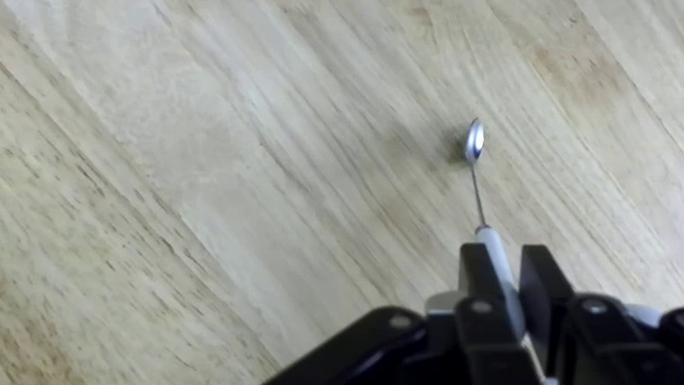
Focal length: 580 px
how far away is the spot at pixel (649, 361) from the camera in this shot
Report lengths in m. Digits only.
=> 0.094
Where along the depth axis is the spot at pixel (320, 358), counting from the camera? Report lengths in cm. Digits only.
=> 10.8
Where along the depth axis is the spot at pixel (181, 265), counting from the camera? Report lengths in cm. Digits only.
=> 27.0
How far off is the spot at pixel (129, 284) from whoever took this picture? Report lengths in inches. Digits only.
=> 10.4
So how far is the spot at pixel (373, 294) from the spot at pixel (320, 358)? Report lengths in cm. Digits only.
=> 17.9
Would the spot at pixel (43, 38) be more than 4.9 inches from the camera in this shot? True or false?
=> true
